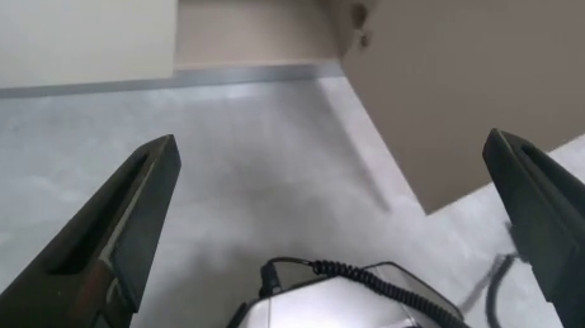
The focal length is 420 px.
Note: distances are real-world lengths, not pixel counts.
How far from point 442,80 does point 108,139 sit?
651 mm

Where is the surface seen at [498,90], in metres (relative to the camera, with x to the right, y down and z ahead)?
(0.304, -0.109, 0.597)

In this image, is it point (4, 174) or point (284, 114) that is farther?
point (284, 114)

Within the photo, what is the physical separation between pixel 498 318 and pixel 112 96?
98.8 centimetres

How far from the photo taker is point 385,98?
2.689ft

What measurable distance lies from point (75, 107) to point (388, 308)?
2.346 ft

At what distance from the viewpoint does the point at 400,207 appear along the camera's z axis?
97.6 centimetres

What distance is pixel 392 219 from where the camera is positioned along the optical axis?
3.135ft

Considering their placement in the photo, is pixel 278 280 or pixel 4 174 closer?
pixel 278 280

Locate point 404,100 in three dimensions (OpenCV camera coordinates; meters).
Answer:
(0.212, -0.120, 0.775)

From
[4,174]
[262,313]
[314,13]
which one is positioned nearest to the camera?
[262,313]

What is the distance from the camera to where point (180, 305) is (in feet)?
2.488

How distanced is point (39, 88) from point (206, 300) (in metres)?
0.526

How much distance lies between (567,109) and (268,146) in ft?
1.957

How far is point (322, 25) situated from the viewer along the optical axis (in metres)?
0.935

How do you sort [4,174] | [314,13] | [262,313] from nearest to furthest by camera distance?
[262,313], [4,174], [314,13]

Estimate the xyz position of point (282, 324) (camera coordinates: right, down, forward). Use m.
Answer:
(-0.013, 0.217, 0.552)

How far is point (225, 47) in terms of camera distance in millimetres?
841

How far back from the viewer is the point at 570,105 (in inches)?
20.19

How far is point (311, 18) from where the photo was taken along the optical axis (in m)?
0.933

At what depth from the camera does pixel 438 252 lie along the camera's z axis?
95.2cm

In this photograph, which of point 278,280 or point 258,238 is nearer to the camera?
point 278,280

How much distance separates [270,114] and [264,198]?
8.39 inches
